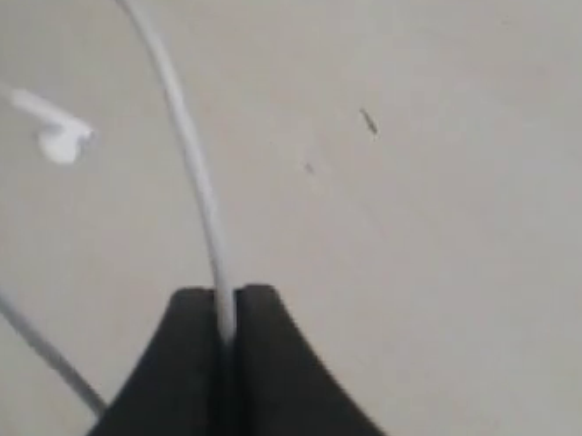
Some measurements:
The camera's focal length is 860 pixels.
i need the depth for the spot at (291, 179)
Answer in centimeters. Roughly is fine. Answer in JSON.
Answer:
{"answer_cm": 37}
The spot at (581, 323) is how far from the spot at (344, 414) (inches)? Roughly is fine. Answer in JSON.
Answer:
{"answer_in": 10}
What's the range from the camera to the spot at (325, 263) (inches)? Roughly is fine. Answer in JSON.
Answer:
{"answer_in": 14}
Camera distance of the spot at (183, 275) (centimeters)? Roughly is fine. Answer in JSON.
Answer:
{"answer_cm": 38}
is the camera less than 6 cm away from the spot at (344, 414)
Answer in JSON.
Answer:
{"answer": false}
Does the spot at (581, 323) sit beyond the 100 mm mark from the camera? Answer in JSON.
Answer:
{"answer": true}
